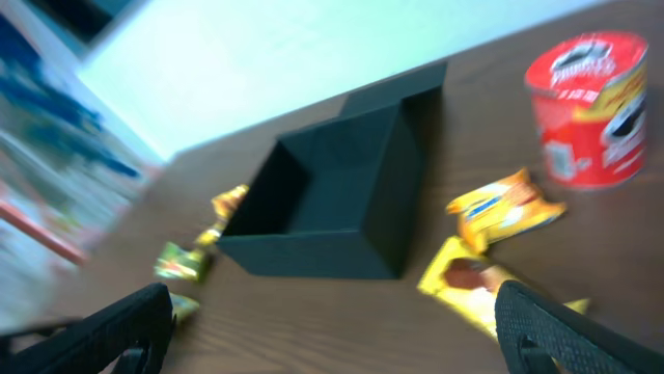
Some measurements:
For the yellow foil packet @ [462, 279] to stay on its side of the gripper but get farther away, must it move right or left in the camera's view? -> right
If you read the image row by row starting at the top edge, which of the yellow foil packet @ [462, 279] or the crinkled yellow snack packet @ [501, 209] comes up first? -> the crinkled yellow snack packet
